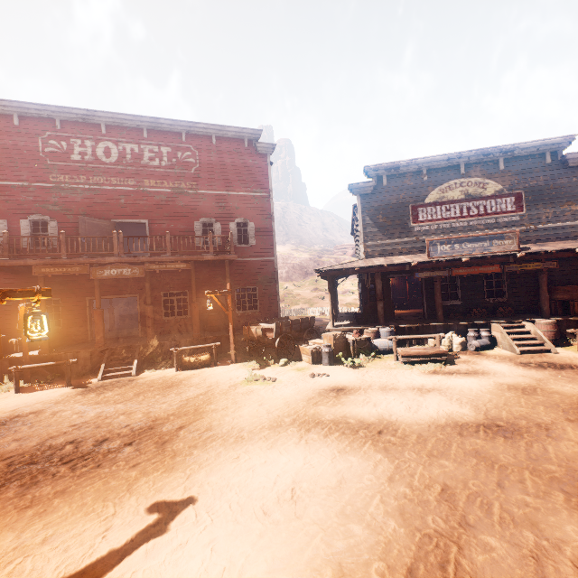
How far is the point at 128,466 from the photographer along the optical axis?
4953 mm

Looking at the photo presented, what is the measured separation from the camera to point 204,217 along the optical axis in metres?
16.8

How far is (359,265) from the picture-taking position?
13.2m

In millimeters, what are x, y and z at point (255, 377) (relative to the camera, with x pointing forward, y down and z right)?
(9445, 2878, -1107)

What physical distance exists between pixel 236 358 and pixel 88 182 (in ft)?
39.6

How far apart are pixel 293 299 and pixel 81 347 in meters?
28.4

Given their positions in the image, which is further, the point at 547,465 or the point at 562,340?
the point at 562,340

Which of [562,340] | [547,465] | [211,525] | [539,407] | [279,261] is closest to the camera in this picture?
[211,525]

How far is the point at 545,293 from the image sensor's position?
38.5 ft

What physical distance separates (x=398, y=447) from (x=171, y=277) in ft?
47.1

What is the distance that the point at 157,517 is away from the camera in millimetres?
3713

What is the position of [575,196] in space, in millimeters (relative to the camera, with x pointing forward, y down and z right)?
(13141, -4209, 13038)

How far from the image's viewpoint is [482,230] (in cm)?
1388

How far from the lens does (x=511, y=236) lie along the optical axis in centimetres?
1188

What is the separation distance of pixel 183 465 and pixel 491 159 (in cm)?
1708

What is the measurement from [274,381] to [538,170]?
50.3 feet

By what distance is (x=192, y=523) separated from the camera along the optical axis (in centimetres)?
357

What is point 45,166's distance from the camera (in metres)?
14.4

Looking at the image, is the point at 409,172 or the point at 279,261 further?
the point at 279,261

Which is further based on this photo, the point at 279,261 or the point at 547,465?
the point at 279,261

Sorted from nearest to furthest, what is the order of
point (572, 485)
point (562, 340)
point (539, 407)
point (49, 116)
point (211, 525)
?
point (211, 525), point (572, 485), point (539, 407), point (562, 340), point (49, 116)

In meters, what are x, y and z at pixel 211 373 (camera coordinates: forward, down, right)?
(10.77, 3.15, -2.88)

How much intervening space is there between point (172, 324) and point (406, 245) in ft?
43.2
